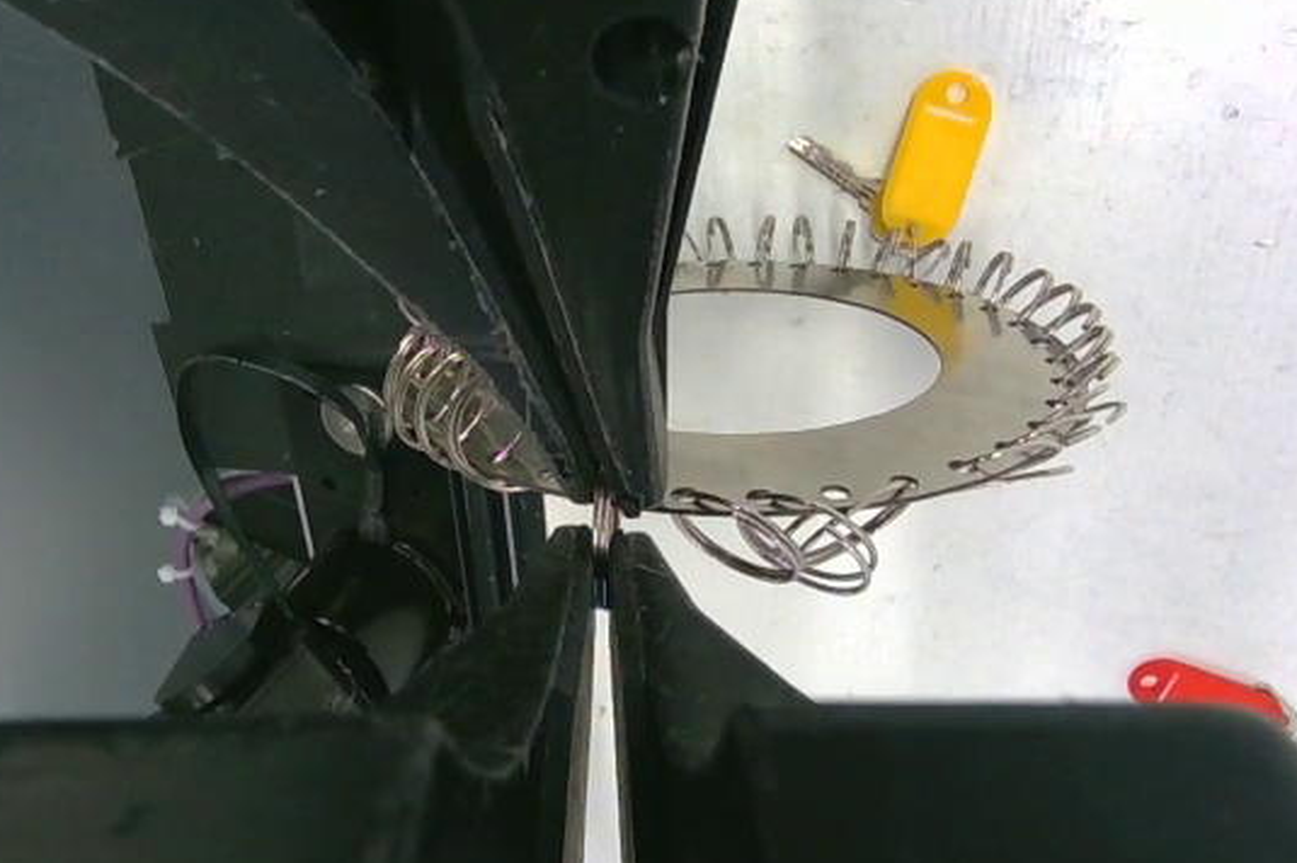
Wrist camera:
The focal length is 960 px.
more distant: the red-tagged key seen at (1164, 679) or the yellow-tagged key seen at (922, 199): the red-tagged key
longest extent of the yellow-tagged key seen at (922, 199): 4.6 centimetres
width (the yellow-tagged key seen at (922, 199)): 2.2 centimetres
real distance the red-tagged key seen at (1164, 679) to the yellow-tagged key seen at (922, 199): 19.0 centimetres
